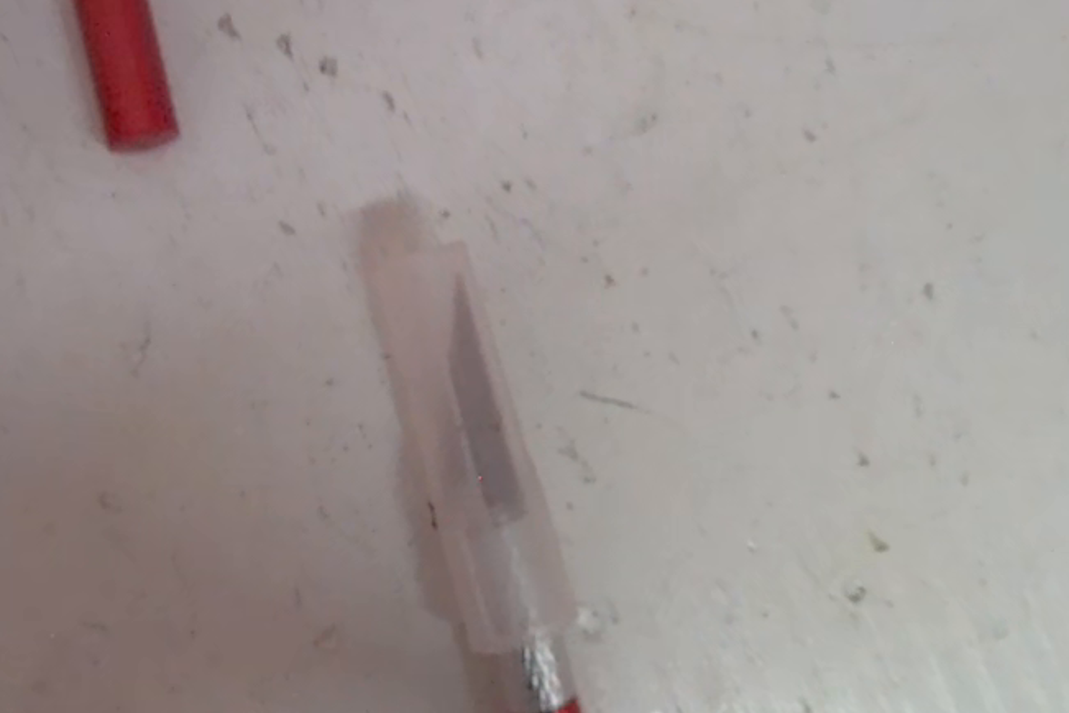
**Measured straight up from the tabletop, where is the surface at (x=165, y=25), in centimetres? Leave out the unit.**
0.0

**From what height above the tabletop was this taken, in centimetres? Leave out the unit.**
12.2

